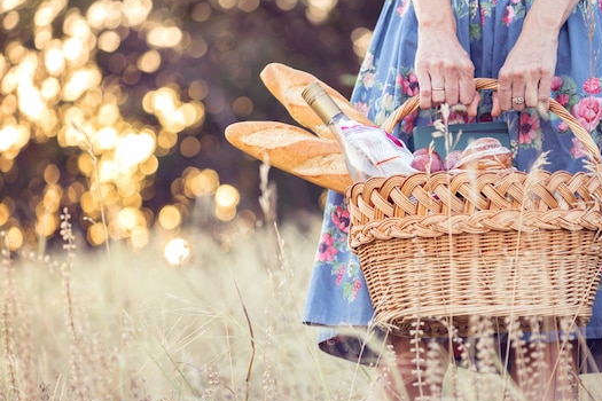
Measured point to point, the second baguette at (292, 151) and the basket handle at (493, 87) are 0.3 metres apart.
